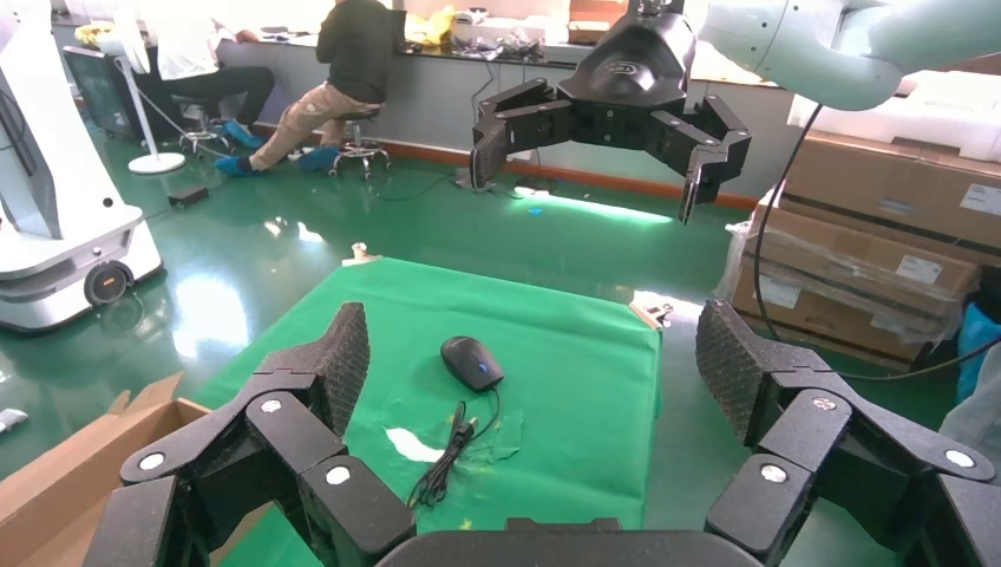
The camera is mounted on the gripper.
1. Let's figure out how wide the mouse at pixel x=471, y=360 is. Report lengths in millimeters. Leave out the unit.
57
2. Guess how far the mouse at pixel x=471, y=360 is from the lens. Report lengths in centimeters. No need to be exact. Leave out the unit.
71
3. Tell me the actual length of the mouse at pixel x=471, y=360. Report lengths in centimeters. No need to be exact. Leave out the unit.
9
